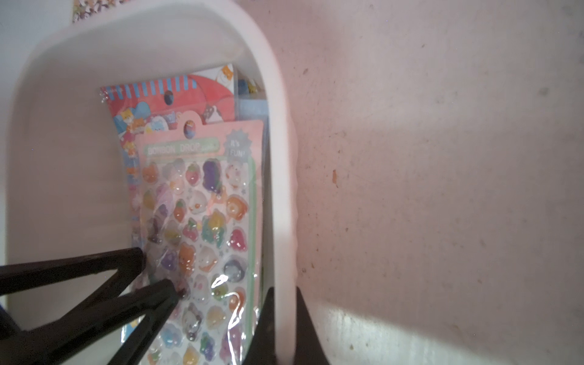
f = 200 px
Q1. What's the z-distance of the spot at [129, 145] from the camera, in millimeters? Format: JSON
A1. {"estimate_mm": 136}

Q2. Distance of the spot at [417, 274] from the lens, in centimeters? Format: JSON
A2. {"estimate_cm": 10.4}

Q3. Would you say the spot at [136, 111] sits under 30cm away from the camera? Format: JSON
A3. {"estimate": true}

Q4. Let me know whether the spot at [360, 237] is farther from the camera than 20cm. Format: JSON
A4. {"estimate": false}

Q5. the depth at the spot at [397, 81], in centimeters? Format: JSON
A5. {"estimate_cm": 10.7}

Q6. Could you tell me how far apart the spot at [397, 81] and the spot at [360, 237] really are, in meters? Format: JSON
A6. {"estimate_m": 0.080}

